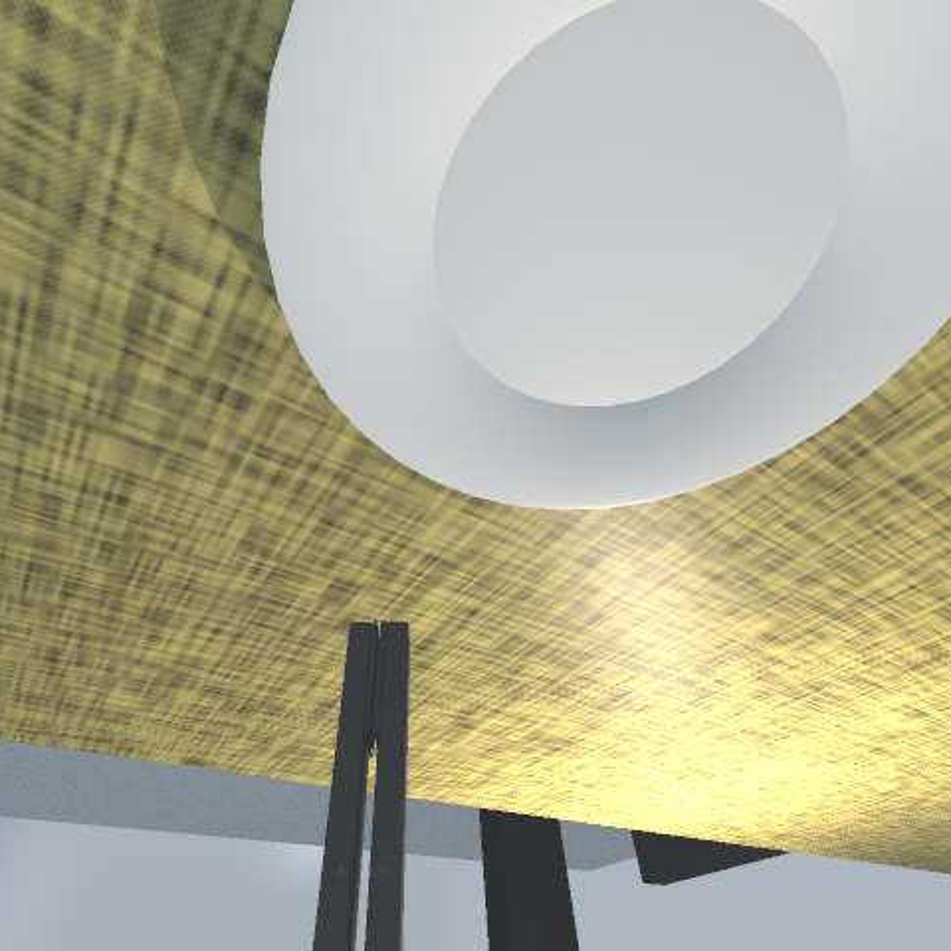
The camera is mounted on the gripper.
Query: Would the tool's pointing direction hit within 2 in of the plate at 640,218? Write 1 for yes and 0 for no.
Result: 0
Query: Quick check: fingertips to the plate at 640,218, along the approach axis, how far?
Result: Roughly 3.9 in ahead of the tips.
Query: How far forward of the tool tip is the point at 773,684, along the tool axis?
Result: 4.5 in.
